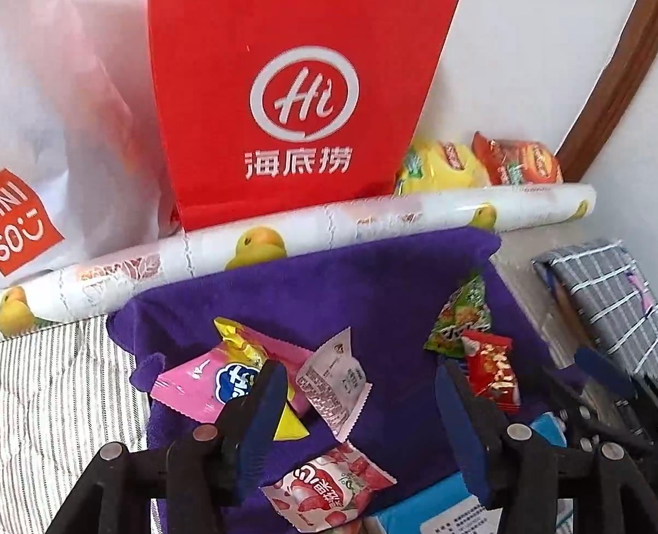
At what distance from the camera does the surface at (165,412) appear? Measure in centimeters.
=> ~18.8 centimeters
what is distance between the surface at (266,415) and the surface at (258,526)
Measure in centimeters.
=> ~14.0 centimeters
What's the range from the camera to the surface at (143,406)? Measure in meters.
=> ~0.224 meters
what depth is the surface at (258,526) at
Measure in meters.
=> ~0.162 meters
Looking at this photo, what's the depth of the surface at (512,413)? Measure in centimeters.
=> ~23.2 centimeters
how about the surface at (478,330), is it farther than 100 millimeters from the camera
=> Yes
